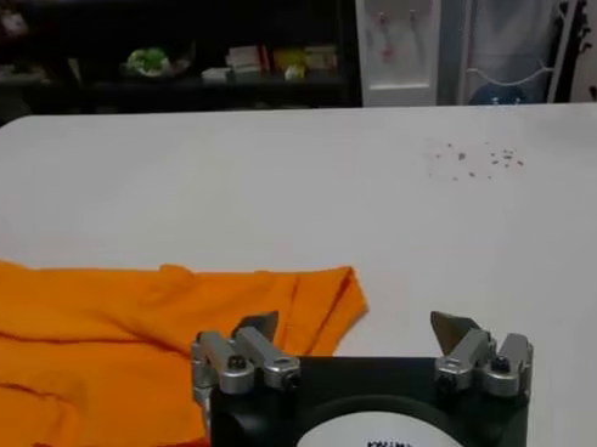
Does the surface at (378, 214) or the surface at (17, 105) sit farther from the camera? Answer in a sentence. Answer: Between the surface at (378, 214) and the surface at (17, 105), the one lying at greater depth is the surface at (17, 105).
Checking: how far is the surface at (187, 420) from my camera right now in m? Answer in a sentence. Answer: Seen from the camera, the surface at (187, 420) lies at a depth of 0.286m.
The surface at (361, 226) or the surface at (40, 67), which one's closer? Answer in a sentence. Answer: Of the surface at (361, 226) and the surface at (40, 67), the one nearer the lens is the surface at (361, 226).
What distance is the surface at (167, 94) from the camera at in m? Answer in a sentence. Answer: The camera sees the surface at (167, 94) at a depth of 1.961m.
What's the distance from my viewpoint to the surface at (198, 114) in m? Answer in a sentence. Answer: Along the camera's viewing axis, the surface at (198, 114) is 0.736m out.
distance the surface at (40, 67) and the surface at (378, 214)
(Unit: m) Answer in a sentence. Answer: Measured point to point, the surface at (40, 67) and the surface at (378, 214) are 2.646m apart.
